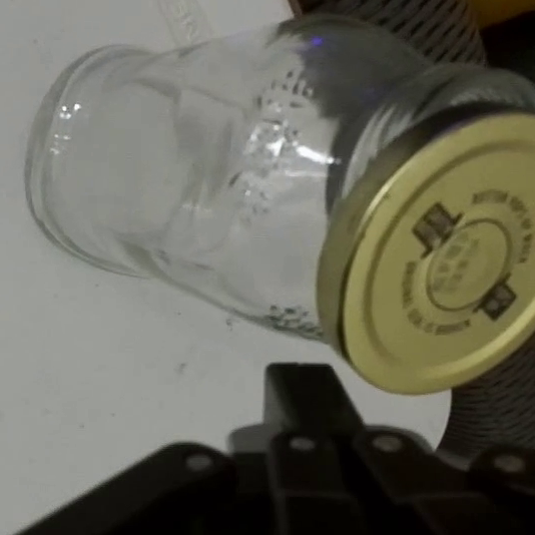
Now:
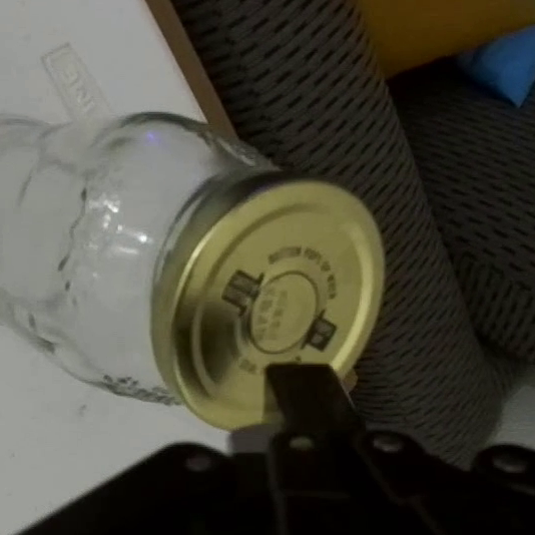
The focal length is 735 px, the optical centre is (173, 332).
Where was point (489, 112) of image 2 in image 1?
out of view
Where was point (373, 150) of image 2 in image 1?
hidden
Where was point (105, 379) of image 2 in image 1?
[270, 309]
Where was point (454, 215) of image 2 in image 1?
out of view
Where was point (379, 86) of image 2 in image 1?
[473, 37]
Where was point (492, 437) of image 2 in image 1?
out of view
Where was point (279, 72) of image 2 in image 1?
[373, 19]
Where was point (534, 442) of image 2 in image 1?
out of view
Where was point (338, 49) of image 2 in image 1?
out of view
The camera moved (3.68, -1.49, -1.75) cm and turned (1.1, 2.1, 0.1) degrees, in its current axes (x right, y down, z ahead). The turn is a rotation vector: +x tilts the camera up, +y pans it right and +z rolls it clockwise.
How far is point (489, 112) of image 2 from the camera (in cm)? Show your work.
Same point in image 1: out of view, so can't triangulate
Depth: about 66.9 cm
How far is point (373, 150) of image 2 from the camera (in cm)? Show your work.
Same point in image 1: hidden, so can't triangulate
Depth: about 52.4 cm
